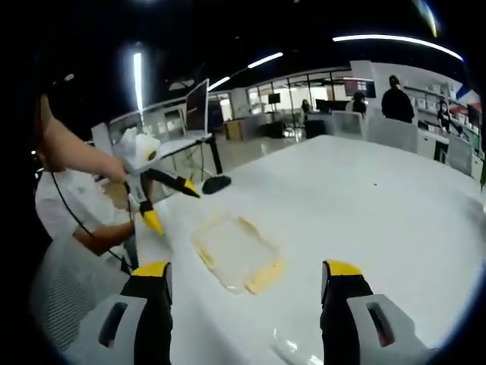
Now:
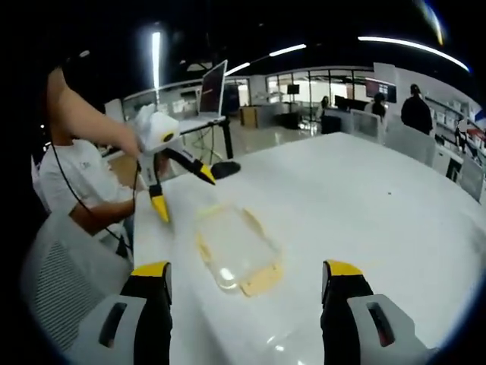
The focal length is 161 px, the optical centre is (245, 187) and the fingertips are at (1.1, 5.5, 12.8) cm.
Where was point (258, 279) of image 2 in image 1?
[261, 277]
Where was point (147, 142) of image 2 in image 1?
[133, 162]
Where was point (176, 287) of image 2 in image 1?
[178, 291]
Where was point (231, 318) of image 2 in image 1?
[239, 315]
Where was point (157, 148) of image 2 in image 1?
[143, 167]
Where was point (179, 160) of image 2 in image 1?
[163, 180]
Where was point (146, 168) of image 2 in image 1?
[135, 187]
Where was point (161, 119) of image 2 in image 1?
[144, 139]
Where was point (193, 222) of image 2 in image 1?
[193, 234]
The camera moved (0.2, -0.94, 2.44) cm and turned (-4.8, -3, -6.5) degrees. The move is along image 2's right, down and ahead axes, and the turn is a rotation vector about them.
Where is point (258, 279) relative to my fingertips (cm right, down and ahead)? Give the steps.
Same point in image 1: (261, 277)
Lens distortion: large, but it has little effect on this depth
Corrected for the turn = (261, 277) rotated by (4.8, 3, 6.5) degrees = (260, 262)
Parallax in y = 262 − 279 = -17 px
Pixels from centre = 262 − 187 = 75 px
Depth = (focal length × move down − pixels from centre × move ahead) ÷ parallax = (161 × (-0.94) − 75 × 2.44) ÷ (-17) = (-151.34 − 183) ÷ (-17) = -334.34 ÷ (-17) = 19.7 cm
Right of the camera ≈ 1.8 cm
Down from the camera ≈ 12.8 cm
Offset = (right, down, depth) − fingertips = (1.8, 12.8, 19.7) − (1.1, 5.5, 12.8) = (0.7, 7.3, 6.9) cm
Between the fingers? no
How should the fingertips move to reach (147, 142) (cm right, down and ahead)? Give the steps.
Same point in image 1: (133, 162)
Lens distortion: too large to triangulate
Depth by eye ≈ 23.1 cm
Right of the camera ≈ -16.8 cm
Down from the camera ≈ -7.7 cm
Offset = (right, down, depth) − fingertips = (-16.8, -7.7, 23.1) − (1.1, 5.5, 12.8) = (-17.9, -13.2, 10.3) cm
Between the fingers? no
